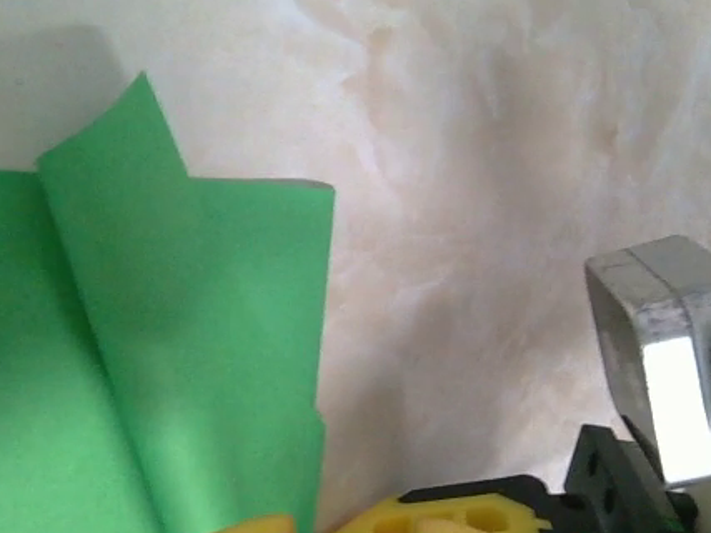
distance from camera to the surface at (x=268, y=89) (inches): 5
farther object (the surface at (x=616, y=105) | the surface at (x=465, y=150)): surface at (x=616, y=105)
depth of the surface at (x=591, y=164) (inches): 10
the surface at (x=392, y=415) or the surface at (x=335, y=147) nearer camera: surface at (x=335, y=147)
